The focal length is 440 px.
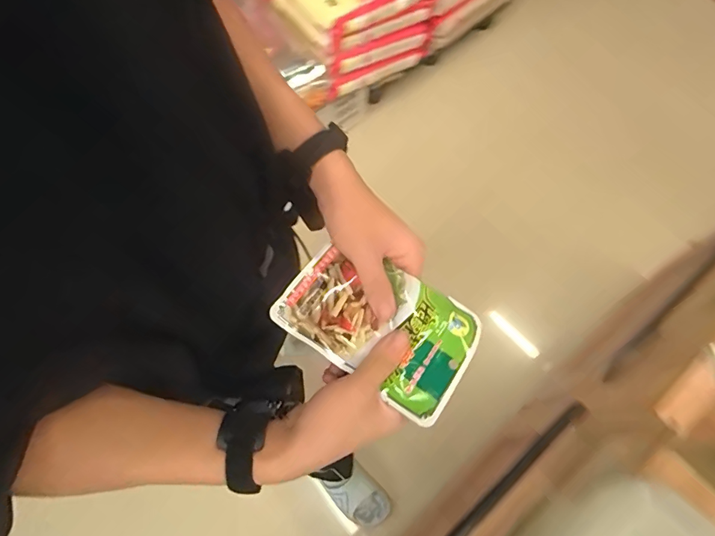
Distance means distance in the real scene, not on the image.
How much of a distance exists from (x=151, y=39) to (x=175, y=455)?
0.408m

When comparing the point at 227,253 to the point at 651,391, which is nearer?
the point at 227,253

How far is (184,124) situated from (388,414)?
384 millimetres

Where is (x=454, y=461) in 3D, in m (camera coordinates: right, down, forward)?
(0.304, 0.610, 1.397)

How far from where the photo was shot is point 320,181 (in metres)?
0.370

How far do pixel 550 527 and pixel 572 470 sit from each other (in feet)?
0.820

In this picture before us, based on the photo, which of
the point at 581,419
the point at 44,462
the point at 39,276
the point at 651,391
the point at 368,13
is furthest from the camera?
the point at 368,13

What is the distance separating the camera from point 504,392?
1718mm

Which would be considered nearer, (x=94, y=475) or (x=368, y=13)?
(x=94, y=475)

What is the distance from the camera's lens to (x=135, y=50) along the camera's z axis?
0.463 meters

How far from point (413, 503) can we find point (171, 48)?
4.215 feet

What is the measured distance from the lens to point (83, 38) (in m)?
0.444

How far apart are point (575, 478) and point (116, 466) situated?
0.645m

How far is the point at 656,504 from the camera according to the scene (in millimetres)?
466

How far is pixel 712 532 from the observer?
1.461 ft

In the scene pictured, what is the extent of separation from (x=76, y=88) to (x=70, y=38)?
4.6cm

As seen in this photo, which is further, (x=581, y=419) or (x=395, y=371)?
(x=581, y=419)

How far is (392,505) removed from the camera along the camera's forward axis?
127.5cm

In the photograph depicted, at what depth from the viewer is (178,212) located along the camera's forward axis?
19.86 inches

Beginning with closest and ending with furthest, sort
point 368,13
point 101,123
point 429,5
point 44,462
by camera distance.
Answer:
point 44,462, point 101,123, point 368,13, point 429,5

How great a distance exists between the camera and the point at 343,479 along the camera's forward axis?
1.203 metres

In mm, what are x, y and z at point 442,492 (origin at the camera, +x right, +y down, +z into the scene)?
(255, 671, 1327)

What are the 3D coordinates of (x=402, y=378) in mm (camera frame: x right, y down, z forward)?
(36, 88, 353)
